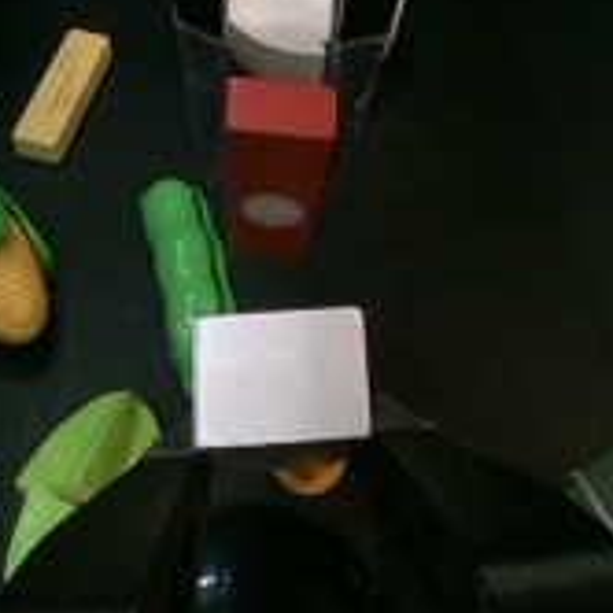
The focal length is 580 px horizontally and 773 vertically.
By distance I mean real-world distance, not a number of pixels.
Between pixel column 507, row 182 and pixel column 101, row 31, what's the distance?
Around 0.254 metres.
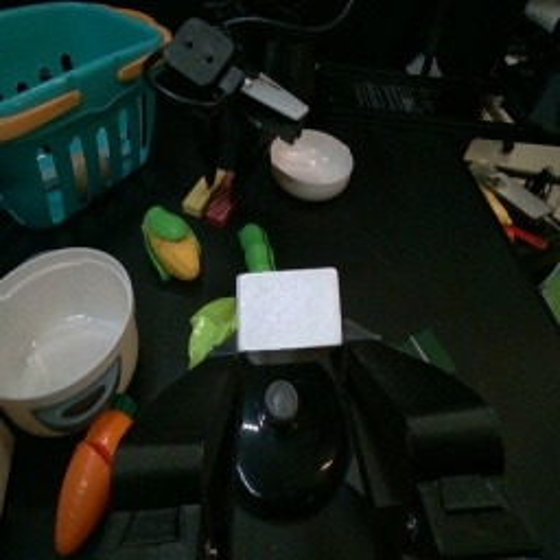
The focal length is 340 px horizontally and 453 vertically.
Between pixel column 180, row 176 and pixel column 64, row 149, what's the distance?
Around 0.147 metres.
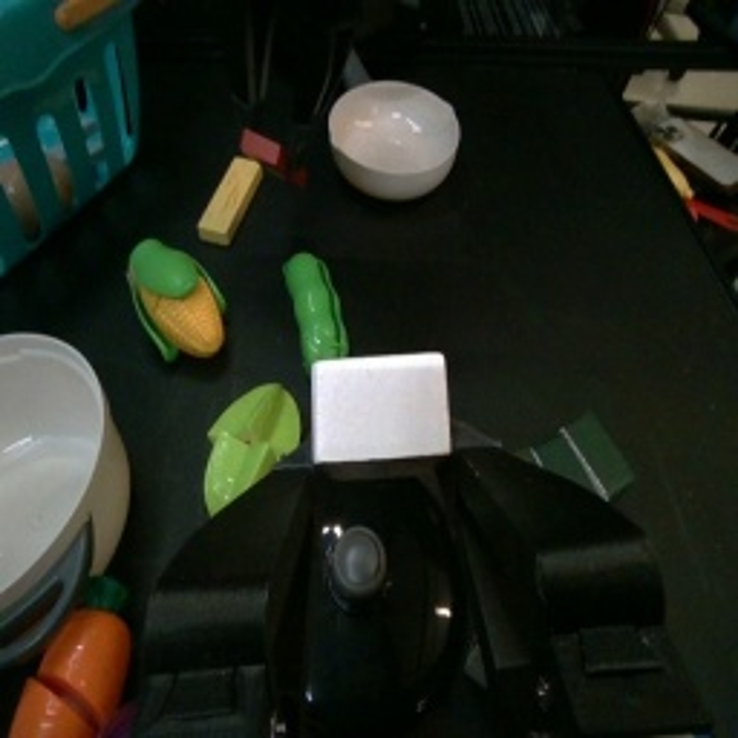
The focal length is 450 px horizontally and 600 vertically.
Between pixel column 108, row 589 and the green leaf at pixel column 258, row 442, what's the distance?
Around 0.087 metres.
